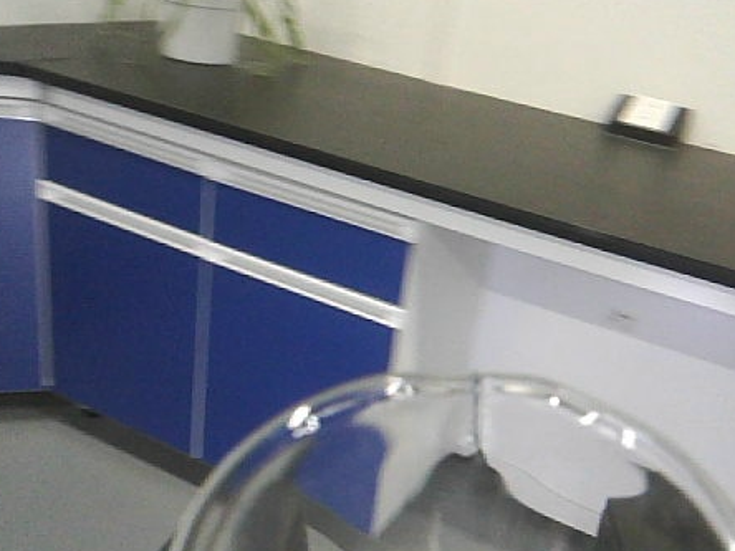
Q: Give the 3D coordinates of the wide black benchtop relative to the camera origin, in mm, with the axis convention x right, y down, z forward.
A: (32, -312, 1375)
